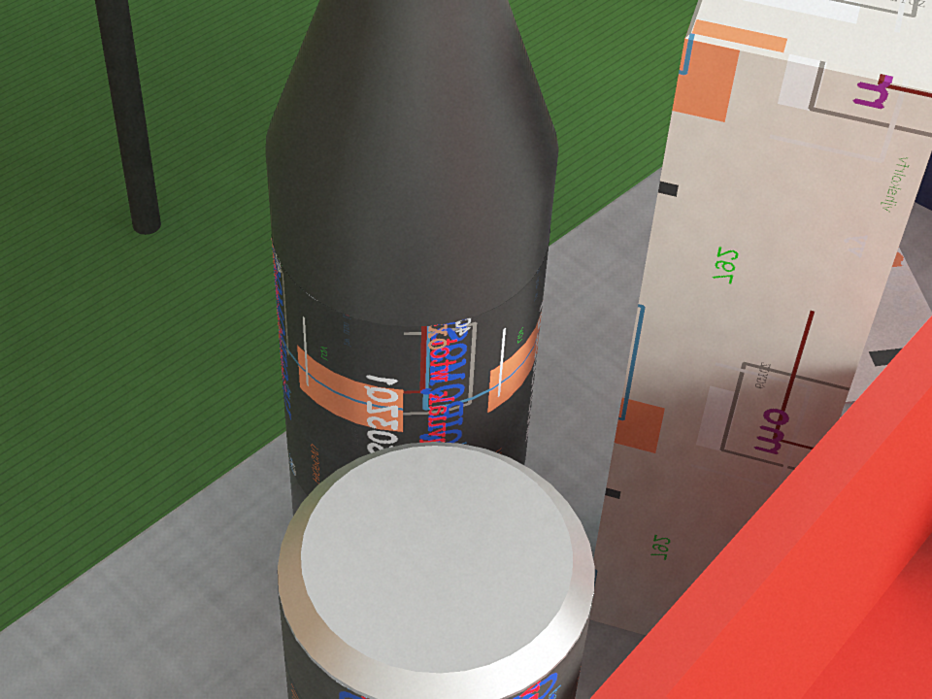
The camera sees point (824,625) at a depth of 14 inches.
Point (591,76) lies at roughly 68 inches from the camera.
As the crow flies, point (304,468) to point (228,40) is 57 inches.
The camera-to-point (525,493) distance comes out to 11 inches.
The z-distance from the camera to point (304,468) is 15 inches.
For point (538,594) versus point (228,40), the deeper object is point (228,40).
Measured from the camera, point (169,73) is 67 inches away.
